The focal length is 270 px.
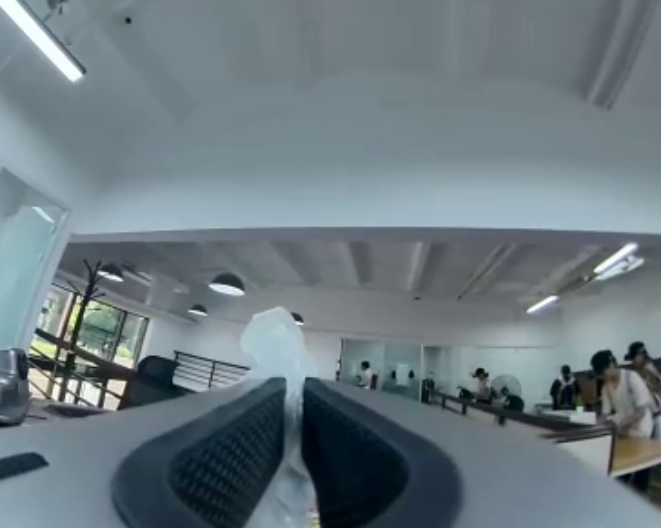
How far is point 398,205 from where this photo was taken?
5.579 ft

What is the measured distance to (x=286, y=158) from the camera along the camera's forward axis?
80.66 inches

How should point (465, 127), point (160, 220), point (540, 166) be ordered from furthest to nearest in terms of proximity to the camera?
point (160, 220) → point (465, 127) → point (540, 166)

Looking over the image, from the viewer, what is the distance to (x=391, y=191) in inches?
69.12

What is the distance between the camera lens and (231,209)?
76.82 inches

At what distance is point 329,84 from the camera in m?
2.30

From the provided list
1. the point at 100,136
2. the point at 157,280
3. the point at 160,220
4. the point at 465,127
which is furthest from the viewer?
the point at 157,280

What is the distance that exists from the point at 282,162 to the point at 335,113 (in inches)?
25.52

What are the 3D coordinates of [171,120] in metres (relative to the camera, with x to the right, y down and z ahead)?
(-1.832, -1.690, 2.647)

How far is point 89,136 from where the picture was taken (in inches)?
93.11

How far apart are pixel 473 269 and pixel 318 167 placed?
4560 millimetres

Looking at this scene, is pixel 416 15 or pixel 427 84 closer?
pixel 416 15

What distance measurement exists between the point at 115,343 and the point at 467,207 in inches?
305.47

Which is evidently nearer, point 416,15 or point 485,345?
point 416,15

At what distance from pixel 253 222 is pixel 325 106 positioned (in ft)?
4.13

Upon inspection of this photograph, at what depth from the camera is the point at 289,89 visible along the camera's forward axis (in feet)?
7.86

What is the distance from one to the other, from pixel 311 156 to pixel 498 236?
1408 millimetres

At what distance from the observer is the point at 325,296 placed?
703.3 cm

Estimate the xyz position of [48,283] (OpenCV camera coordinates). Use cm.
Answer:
(-288.2, 25.1, 197.6)

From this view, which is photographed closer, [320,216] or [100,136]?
[320,216]

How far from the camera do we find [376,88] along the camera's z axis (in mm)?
2173

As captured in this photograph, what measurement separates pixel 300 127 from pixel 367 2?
45.24 inches

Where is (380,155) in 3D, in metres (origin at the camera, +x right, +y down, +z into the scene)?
(0.370, -0.777, 1.893)
